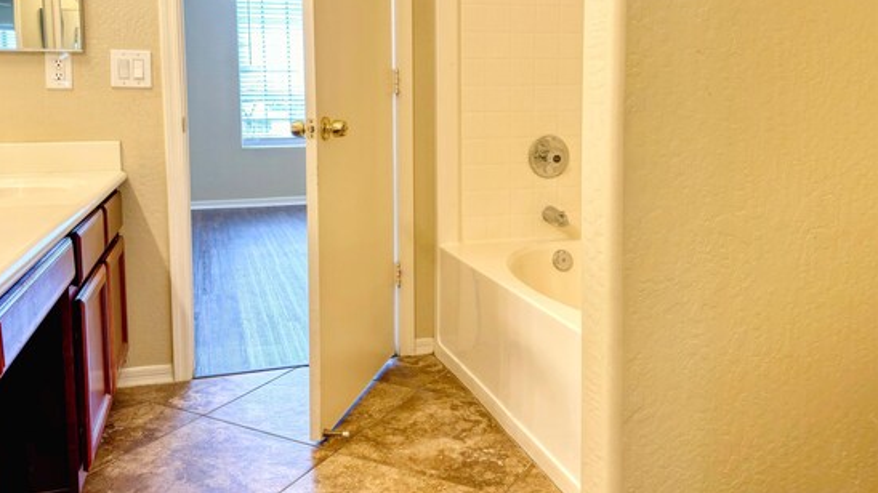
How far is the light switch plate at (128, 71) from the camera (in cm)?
219.5
